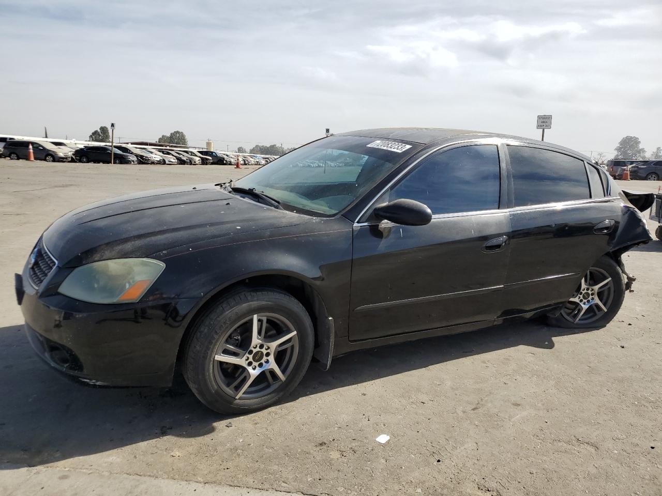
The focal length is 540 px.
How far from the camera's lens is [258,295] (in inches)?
116

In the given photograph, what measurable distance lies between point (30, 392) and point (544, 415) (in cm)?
305

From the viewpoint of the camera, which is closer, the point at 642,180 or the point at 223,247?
the point at 223,247

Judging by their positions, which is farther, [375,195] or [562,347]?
[562,347]

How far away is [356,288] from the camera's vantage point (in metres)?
3.28

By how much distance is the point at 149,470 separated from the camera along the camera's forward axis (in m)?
2.54

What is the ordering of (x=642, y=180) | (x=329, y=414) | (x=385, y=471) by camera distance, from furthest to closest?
(x=642, y=180) → (x=329, y=414) → (x=385, y=471)

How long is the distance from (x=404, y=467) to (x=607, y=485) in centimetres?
98

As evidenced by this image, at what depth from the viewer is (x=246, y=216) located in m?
3.23

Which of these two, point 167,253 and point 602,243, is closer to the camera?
point 167,253

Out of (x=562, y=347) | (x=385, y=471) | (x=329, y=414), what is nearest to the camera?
(x=385, y=471)

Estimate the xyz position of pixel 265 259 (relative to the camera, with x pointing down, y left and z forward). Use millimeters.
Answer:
(63, 359, 2951)

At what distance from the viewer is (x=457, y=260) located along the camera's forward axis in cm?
362

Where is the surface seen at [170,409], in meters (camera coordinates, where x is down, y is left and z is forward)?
(0.93, 0.92, 3.11)

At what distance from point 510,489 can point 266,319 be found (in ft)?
4.90

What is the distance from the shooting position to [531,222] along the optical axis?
3.97 m

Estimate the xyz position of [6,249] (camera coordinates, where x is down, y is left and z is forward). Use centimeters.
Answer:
(2, 382, 638)

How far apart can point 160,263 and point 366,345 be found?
1436mm

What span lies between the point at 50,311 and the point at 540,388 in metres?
3.01

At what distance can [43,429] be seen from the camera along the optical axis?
9.25 feet

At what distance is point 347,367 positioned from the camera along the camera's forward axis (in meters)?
3.78

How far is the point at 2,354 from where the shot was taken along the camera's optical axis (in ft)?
11.8

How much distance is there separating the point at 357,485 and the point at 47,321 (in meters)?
1.73
